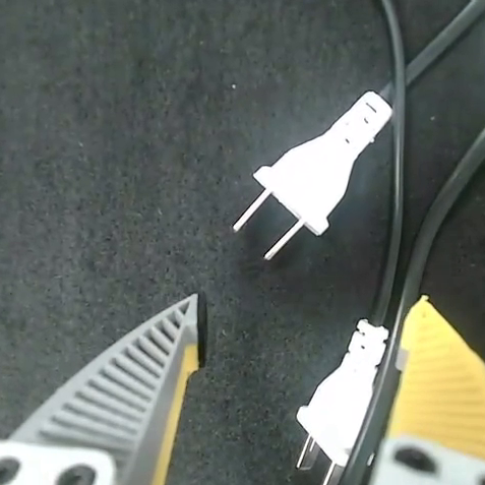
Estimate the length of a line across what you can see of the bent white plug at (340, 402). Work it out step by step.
True size ≈ 1.5 cm
Opposite edges: (315, 392), (365, 412)
Size in pixels = √((365 - 315)² + (412 - 392)²) = 54 px
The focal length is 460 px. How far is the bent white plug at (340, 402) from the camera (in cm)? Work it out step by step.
Depth = focal length × true size / size in pixels = 460 × 1.5 / 54 = 12.8 cm
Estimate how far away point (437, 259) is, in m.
0.14
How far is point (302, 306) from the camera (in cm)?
14.1
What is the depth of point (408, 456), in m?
0.07
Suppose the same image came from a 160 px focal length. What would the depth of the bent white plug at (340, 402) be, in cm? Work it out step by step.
Depth = focal length × true size / size in pixels = 160 × 1.5 / 54 = 4.4 cm
